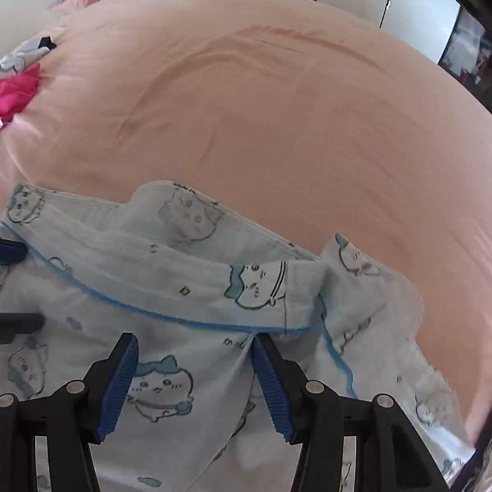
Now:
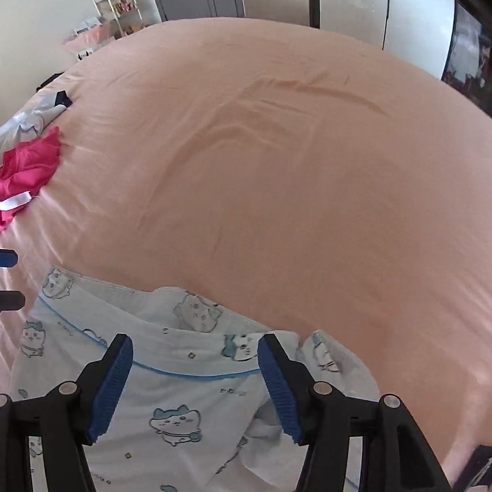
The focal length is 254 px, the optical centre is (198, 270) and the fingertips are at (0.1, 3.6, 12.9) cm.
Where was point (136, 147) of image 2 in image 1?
[118, 69]
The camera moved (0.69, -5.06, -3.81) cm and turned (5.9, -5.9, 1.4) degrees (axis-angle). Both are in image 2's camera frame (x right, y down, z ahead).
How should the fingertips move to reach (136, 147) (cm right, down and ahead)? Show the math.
In image 1: (118, 69)
Lens distortion: too large to triangulate
Depth by eye ≈ 27.6 cm
Right of the camera ≈ -7.5 cm
Down from the camera ≈ -14.9 cm
From the fingertips = (right, down, depth) − fingertips = (-7.5, -14.9, 27.6) − (0.1, 3.6, 12.9) = (-7.6, -18.5, 14.7) cm
If I closed now, would that point be between the fingertips? no
